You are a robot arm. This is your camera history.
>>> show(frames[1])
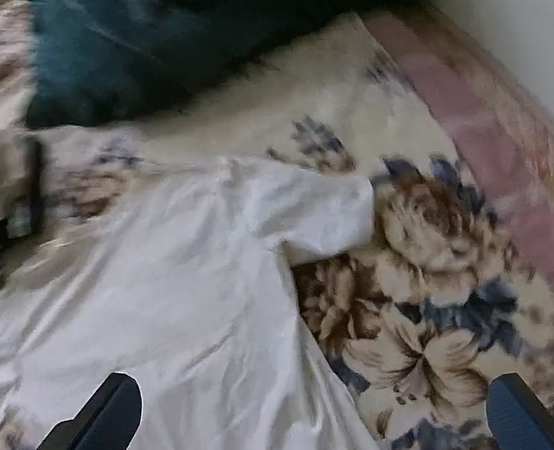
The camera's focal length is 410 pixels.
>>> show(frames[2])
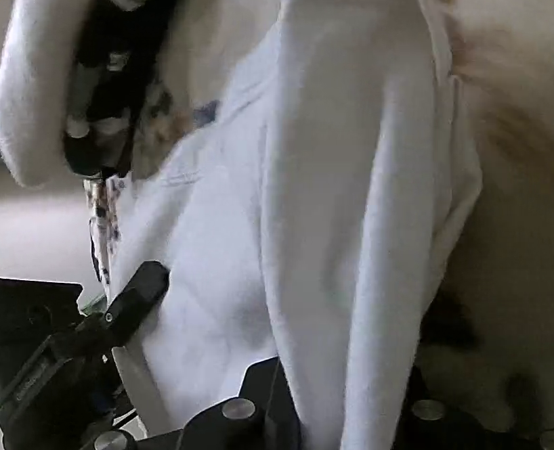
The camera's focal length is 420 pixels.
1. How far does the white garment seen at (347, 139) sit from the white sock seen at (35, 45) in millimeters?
380 millimetres
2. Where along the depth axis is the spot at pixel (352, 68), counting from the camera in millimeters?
79 millimetres
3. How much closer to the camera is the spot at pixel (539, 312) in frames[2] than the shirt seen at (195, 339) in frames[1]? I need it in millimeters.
424 millimetres
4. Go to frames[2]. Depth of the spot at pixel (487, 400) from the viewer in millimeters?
118 millimetres
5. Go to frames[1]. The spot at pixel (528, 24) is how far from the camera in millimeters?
565 millimetres
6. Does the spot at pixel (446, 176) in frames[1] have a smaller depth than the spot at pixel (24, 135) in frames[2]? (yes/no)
no
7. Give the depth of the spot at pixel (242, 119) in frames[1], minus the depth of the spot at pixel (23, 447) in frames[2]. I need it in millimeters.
550 millimetres
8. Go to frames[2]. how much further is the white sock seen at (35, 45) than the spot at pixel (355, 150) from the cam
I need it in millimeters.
243 millimetres
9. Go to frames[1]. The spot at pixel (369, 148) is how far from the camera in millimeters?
644 millimetres
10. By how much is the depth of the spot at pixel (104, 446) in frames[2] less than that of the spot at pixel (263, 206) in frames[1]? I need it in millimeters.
514 millimetres
